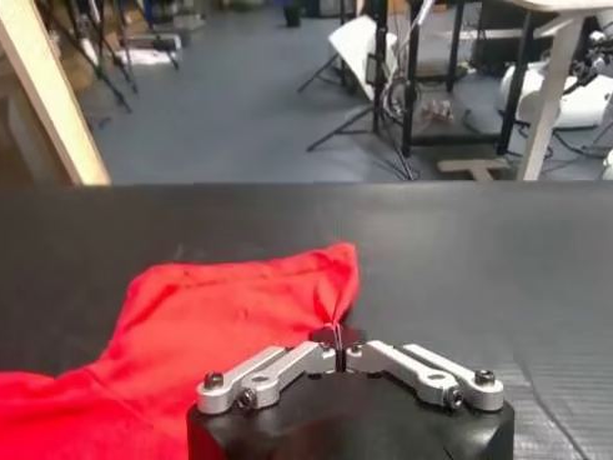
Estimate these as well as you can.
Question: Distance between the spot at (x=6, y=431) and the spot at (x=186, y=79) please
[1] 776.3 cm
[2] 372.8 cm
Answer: 2

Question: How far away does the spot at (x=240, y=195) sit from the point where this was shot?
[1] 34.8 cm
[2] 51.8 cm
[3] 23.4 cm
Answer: 1

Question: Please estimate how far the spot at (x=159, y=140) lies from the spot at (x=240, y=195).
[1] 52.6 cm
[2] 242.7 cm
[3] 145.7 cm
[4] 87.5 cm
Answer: 2

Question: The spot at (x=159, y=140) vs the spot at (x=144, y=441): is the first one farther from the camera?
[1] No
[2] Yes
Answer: 2

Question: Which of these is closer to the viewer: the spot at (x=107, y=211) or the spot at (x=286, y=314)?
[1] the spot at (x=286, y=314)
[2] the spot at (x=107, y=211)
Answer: 1

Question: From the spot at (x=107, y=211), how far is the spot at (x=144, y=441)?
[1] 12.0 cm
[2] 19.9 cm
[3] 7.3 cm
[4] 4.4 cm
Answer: 2

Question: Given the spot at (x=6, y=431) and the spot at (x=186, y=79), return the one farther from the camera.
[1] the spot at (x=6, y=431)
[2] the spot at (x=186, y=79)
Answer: 2

